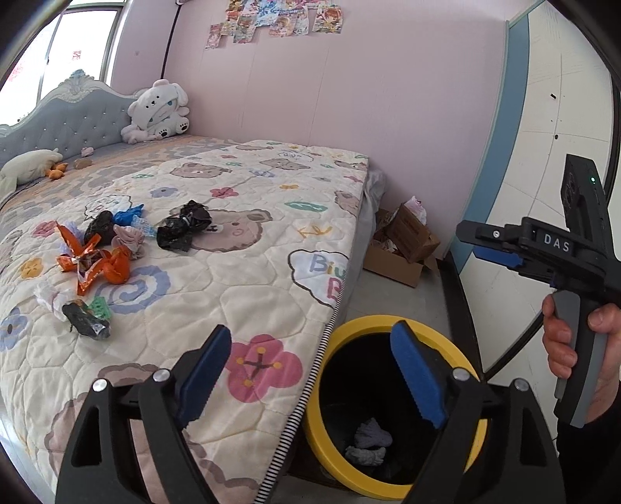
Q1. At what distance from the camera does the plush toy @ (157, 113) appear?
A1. around 1456 mm

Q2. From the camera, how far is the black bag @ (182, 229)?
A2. around 381 mm

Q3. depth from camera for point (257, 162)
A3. around 1025 mm

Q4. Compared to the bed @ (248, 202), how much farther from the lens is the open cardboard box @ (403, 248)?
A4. around 853 mm

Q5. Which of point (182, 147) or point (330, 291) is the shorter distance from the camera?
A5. point (330, 291)

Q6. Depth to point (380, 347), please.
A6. around 364 mm

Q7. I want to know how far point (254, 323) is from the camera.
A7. around 272 mm

